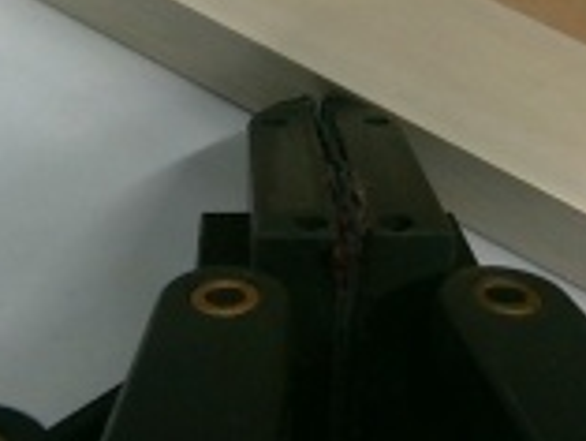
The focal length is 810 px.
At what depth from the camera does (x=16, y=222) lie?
0.11 m

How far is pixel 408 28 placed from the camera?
10.3 centimetres

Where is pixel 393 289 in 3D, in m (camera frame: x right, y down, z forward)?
(0.009, 0.006, 0.079)

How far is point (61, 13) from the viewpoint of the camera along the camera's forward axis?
0.12 m

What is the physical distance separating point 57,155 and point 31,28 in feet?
0.08

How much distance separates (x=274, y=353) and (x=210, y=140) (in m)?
0.04

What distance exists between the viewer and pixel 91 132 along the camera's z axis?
0.12 meters

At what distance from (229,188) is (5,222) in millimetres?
32

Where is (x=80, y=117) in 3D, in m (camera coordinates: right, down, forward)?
(-0.032, -0.015, 0.117)

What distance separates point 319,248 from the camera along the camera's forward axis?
0.08 metres

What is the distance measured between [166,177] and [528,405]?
6.7cm

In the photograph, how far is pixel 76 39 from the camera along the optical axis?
0.403 feet

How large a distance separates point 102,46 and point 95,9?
1.0cm

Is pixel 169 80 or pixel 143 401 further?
pixel 169 80

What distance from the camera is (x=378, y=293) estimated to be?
0.257ft

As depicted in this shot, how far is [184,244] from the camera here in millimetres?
111

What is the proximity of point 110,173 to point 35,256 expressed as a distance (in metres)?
0.02

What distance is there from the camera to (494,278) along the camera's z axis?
0.08 meters

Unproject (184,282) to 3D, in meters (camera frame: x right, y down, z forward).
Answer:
(-0.010, 0.005, 0.074)
